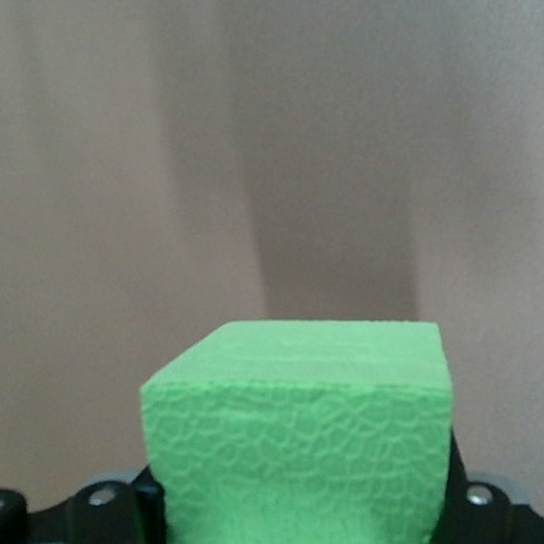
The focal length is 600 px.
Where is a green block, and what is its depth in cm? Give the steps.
Position in the image: (296, 435)
Endpoints: (150, 459), (447, 459)
Size in pixels = 447 − 150 = 297 px
Real size ≈ 5.6 cm
Distance from the camera = focal length × real size ÷ size in pixels = 600 × 5.6 ÷ 297 = 11.3 cm
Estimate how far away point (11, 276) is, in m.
0.29
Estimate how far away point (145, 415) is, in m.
0.11
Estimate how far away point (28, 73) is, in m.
0.28
